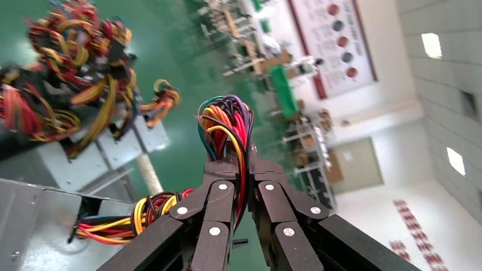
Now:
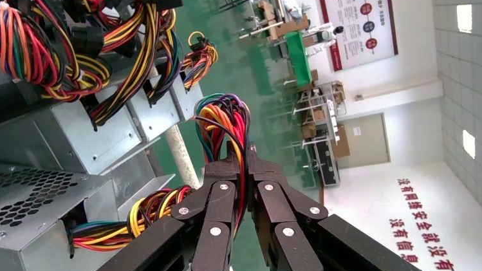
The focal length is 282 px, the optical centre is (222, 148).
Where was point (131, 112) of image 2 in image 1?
[100, 148]
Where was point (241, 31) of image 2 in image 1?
[226, 69]
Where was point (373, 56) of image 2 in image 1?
[355, 84]
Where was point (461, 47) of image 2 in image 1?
[434, 72]
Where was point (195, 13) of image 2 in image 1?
[181, 55]
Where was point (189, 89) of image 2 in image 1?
[152, 127]
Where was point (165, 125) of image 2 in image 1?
[128, 157]
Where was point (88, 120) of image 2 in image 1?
[64, 155]
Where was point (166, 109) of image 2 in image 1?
[130, 144]
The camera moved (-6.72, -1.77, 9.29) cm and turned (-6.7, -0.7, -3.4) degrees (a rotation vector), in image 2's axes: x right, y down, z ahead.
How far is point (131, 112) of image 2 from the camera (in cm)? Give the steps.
In image 1: (100, 148)
Lens distortion: small
With the camera's turn undone = (100, 148) rotated by (6.7, 0.7, 3.4) degrees = (104, 108)
Disparity in x = 104 - 131 = -27 px
Pixels from centre = 104 - 222 = -118 px
Depth = (focal length * move right - pixels from centre * move ahead) / disparity = (282 * (-6.72) - (-118) * 9.29) / (-27) = (-1895.04 - (-1096.22)) / (-27) = -798.82 / (-27) = 29.6 cm
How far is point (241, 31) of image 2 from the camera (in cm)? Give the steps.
In image 1: (226, 69)
Lens distortion: small
With the camera's turn undone = (226, 69) rotated by (6.7, 0.7, 3.4) degrees = (236, 33)
Disparity in x = 236 - 241 = -5 px, too small to triangulate
Estimated depth ~ 408.2 cm
